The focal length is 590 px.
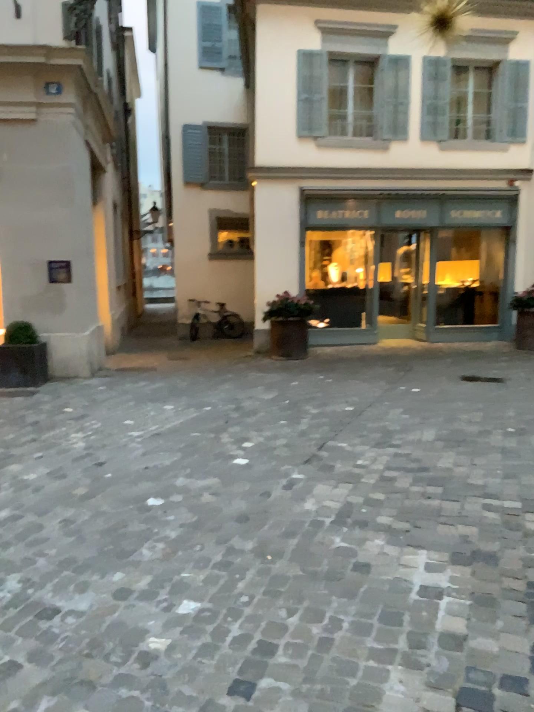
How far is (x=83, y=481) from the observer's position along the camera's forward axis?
3.78 metres

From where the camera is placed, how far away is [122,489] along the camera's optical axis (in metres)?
3.62

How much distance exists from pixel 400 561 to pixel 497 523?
69 cm

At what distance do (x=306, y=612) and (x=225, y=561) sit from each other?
54 cm

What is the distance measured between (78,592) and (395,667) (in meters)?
1.33

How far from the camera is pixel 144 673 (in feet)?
6.64

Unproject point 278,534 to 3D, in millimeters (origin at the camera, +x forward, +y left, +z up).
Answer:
(3020, -62, -944)

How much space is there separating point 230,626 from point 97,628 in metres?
0.51

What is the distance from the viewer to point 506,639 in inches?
85.4

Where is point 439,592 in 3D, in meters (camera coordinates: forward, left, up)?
(2.46, -0.72, -1.01)

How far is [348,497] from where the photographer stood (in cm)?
347

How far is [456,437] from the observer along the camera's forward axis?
4.62 m

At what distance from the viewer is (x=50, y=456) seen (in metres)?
4.28

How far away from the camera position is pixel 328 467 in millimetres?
4004

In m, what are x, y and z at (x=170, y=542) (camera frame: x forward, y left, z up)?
(2.94, 0.48, -0.96)

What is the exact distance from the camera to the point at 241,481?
3.75 meters
